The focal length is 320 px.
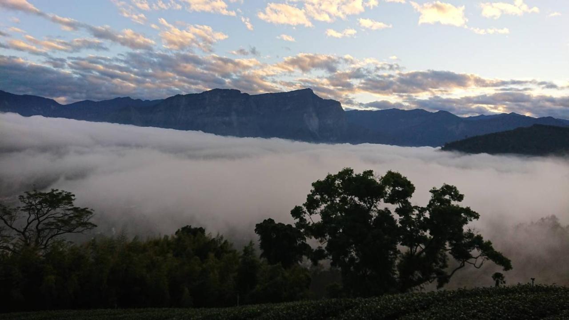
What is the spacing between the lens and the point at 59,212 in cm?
4800

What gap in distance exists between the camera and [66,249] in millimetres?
39281

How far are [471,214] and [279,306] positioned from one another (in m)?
19.3

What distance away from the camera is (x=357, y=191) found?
31.1 m

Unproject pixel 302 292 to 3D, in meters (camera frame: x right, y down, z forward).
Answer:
(2.06, 15.11, 37.06)

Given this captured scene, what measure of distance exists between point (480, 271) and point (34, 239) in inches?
3552

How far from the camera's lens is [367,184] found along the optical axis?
3094 centimetres

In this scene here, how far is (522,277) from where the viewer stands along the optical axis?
254 feet

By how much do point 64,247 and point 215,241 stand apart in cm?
2198

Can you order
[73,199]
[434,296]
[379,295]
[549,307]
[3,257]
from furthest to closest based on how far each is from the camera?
[73,199] > [3,257] > [379,295] > [434,296] > [549,307]

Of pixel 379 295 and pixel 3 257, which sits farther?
pixel 3 257

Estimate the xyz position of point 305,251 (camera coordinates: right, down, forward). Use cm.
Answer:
(323, 1399, 4969)

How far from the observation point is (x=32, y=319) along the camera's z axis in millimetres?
26812

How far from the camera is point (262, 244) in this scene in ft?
169

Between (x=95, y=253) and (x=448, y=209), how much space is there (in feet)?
127

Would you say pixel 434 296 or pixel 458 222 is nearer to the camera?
pixel 434 296

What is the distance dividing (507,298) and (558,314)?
2.69 metres

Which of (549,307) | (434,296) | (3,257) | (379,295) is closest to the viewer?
(549,307)

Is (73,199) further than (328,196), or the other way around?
(73,199)

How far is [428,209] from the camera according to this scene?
30891 millimetres

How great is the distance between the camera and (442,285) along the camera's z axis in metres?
30.6

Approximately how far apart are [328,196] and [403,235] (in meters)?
8.11

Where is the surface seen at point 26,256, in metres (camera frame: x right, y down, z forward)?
(-26.66, 9.97, 33.47)
